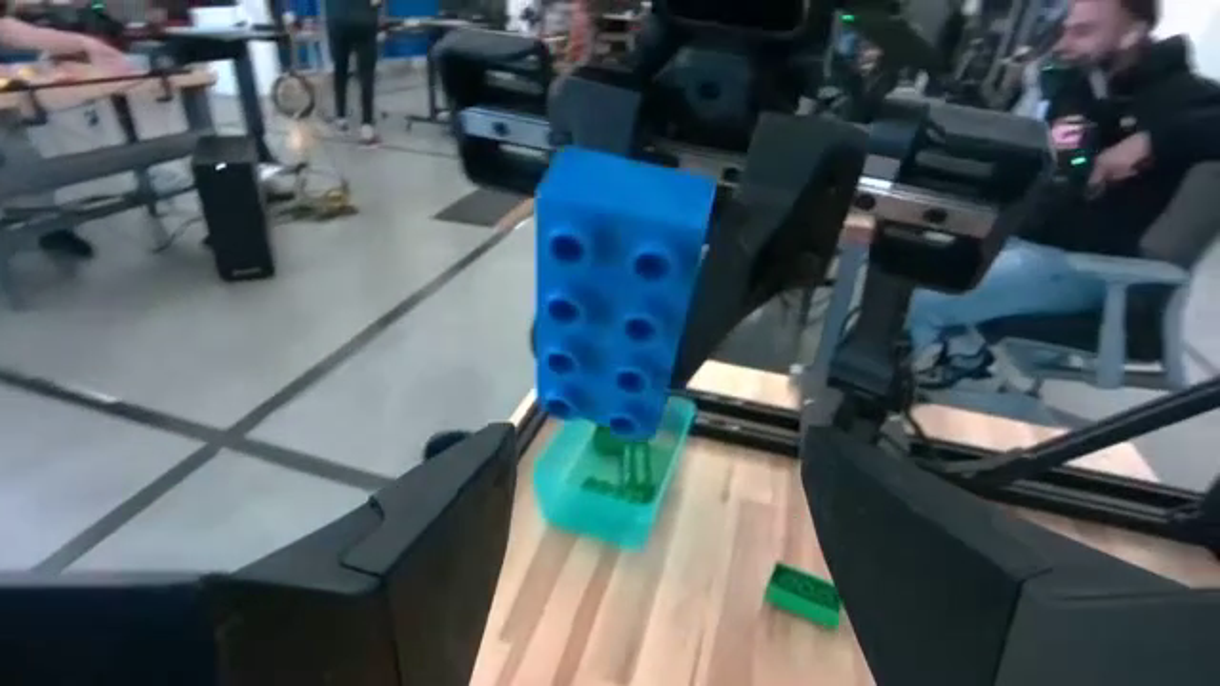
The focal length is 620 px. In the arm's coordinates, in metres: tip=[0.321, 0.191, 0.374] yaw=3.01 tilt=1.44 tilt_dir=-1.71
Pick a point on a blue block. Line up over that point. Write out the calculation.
Blue block: at (610, 296)
Spot straight below the gripper: below the image
Error right in the image ≈ -0.012 m
Error up in the image ≈ 0.027 m
Image right, in the arm's axes = (cos(yaw), sin(yaw)) = (cos(3.01), sin(3.01)) = (-0.991, 0.131)
Image up, in the arm's axes = (-sin(yaw), cos(yaw)) = (-0.131, -0.991)
Move = error right × image right + error up × image up = -0.012 × (-0.991, 0.131) + 0.027 × (-0.131, -0.991) = (0.008, -0.028) m
Target = tip + move = (0.321, 0.191) + (0.008, -0.028) = (0.329, 0.163) m
Distance to move = √(0.008² + (-0.028)²) = 0.029 m
Already lined up (within 0.02 m)? 0.029 ≥ 0.02, so no
